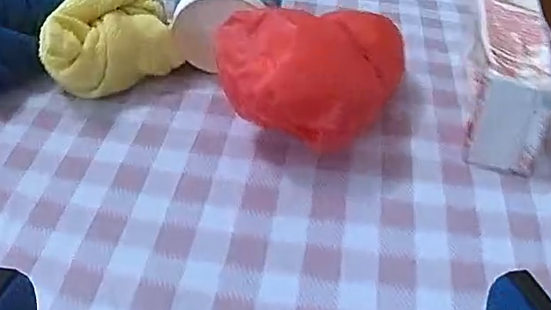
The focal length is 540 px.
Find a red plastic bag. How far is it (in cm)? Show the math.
Position in the image: (310, 77)
Edges: (307, 142), (311, 14)
Size in the image = √((311 - 307)² + (142 - 14)²) = 128 px
Physical size ≈ 5.5 cm
Depth = focal length · physical size / size in the image = 540 · 5.5 / 128 = 23.2 cm
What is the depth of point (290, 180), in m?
0.234
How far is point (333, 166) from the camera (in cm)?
24.1
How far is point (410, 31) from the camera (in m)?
0.340
